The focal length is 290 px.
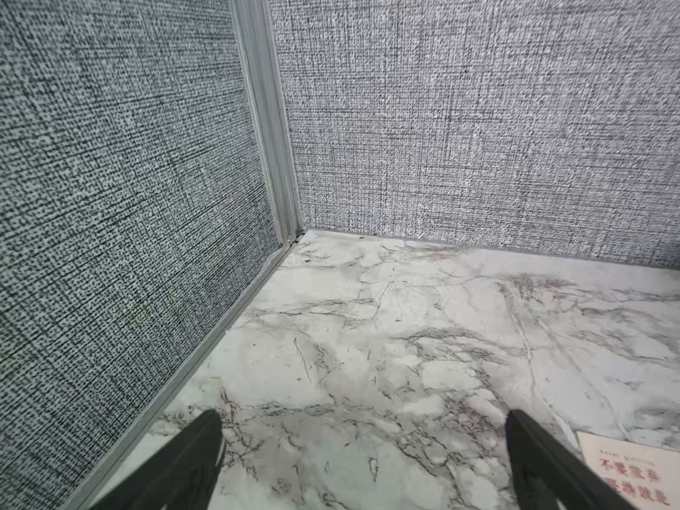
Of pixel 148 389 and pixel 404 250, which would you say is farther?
pixel 404 250

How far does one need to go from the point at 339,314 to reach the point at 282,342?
76 mm

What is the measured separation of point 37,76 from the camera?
0.802 feet

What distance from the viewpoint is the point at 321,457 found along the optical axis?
0.781ft

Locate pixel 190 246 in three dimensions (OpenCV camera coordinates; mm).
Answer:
(-194, -10, 388)

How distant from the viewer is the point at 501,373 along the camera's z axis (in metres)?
0.28

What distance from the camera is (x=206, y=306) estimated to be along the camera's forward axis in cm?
42.3

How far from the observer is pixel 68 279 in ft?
0.90

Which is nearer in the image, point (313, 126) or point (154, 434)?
point (154, 434)

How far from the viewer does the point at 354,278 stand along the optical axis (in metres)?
0.42

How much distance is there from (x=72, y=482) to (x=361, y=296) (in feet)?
1.10

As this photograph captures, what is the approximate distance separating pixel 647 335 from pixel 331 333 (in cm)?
36.0

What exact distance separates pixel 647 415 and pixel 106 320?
518 millimetres

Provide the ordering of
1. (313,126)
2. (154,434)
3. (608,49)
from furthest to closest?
(313,126) → (608,49) → (154,434)

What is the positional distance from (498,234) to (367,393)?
13.98 inches

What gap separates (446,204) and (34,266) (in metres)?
0.50

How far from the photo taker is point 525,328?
32.6 cm

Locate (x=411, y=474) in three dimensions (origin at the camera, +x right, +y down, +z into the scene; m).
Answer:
(0.057, 0.163, 0.222)

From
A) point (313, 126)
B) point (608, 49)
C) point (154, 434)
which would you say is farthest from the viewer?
point (313, 126)

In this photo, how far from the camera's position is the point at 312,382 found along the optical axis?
293mm

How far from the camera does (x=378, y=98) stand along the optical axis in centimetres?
44.5

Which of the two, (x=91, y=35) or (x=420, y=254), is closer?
(x=91, y=35)

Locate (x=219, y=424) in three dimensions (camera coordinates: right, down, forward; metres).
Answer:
(-0.039, 0.052, 0.095)
